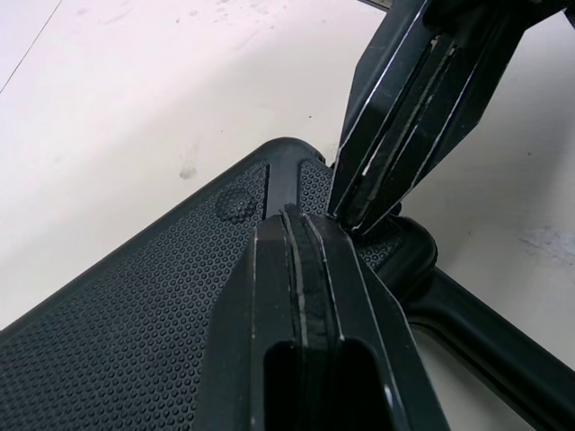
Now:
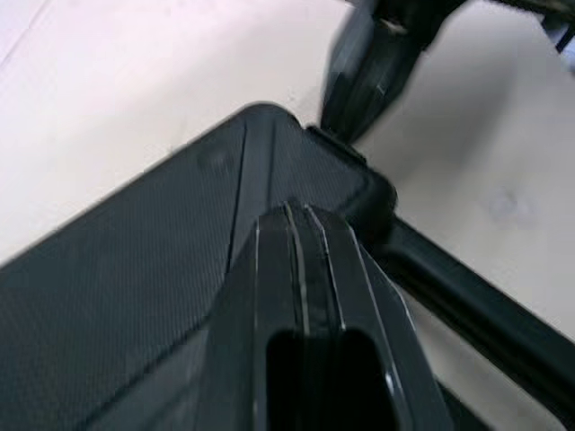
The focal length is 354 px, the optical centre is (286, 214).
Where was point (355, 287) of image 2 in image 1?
on the gripper
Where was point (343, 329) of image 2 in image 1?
on the gripper
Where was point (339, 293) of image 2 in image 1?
on the gripper
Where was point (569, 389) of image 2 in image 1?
out of view
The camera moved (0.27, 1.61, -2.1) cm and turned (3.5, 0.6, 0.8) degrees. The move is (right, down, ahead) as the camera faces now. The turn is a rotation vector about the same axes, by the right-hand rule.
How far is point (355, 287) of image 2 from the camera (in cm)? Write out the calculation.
Match in image 1: it moves with the camera, so can't triangulate
Depth ≈ 6.0 cm
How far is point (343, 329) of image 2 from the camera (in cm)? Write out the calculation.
Match in image 1: it moves with the camera, so can't triangulate
Depth ≈ 5.5 cm
